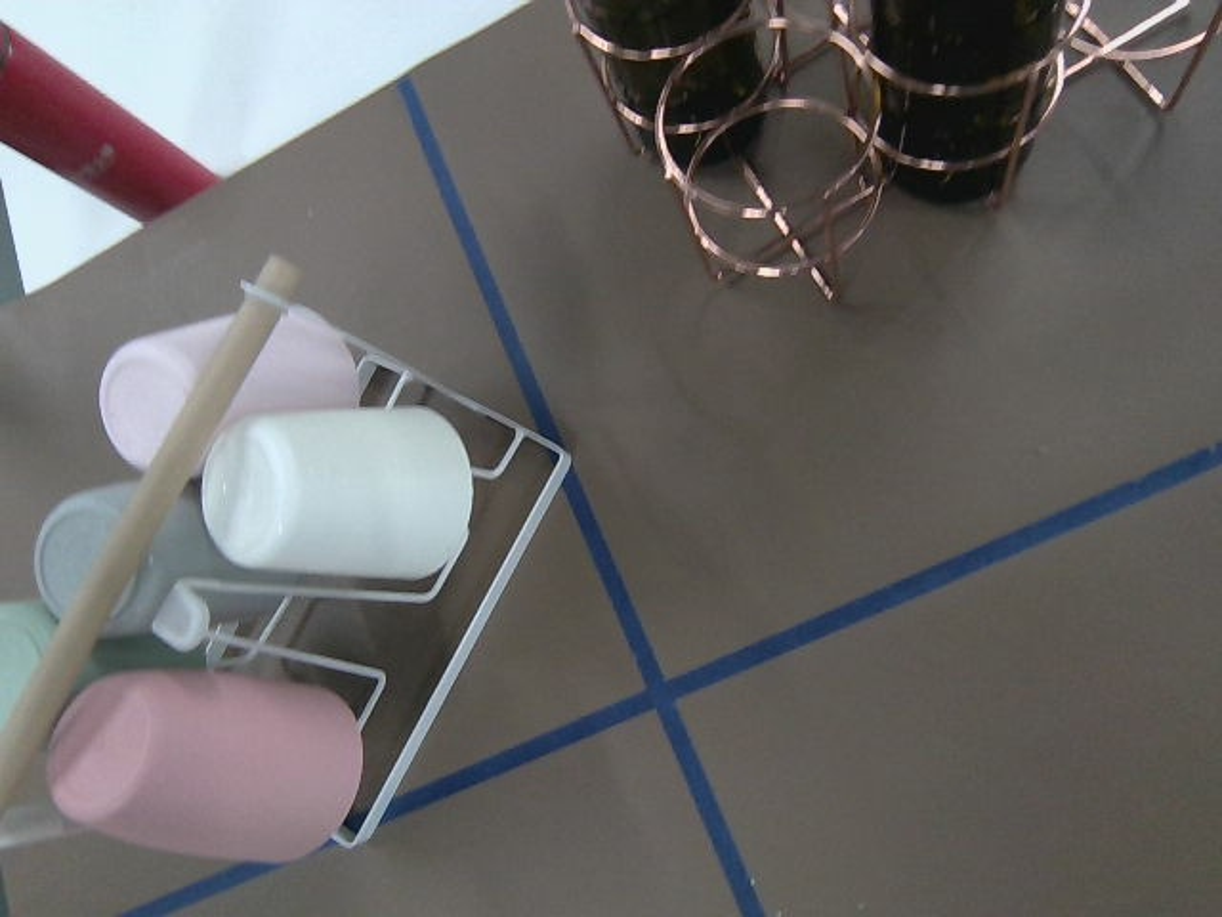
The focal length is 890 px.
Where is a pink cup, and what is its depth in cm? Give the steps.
Location: (222, 765)
Edges: (53, 738), (356, 787)
Size in pixels = √((356 - 53)² + (787 - 738)²) = 307 px
True size ≈ 11.9 cm
Distance from the camera = focal length · true size / size in pixels = 890 · 11.9 / 307 = 34.5 cm
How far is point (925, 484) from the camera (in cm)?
40.8
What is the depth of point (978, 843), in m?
0.374
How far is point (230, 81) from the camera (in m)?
0.663
